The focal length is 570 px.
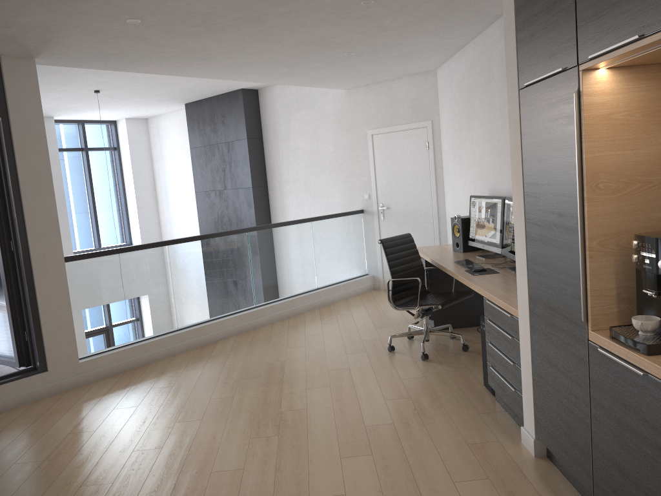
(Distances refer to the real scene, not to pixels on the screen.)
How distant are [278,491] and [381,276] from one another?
195 inches

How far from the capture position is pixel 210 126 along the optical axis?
917cm

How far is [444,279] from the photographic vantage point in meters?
5.50

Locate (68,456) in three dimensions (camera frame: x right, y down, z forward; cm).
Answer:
(-161, 128, 352)

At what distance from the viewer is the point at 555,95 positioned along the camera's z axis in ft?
7.95

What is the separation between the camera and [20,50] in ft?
14.0

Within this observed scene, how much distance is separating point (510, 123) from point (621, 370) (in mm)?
1385

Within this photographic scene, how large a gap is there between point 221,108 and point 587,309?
755 cm

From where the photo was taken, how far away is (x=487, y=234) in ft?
16.1

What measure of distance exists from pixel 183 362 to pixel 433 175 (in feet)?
11.9

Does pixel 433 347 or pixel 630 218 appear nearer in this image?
pixel 630 218

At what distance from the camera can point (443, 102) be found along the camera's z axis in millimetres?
6522

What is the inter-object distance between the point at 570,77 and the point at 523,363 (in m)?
1.54

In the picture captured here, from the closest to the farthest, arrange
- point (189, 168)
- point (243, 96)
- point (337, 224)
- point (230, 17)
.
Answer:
point (230, 17), point (337, 224), point (243, 96), point (189, 168)

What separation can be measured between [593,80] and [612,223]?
1.83 ft

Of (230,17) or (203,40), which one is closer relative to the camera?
(230,17)

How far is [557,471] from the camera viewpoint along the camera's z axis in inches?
113

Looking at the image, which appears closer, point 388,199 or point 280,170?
point 388,199

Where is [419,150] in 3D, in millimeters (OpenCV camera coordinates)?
(1088, -1198, 7015)

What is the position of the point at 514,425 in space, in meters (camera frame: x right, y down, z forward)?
(1.10, 1.06, 3.41)

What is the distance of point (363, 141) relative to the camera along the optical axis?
298 inches

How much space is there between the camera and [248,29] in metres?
4.25

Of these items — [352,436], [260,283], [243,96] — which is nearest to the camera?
[352,436]
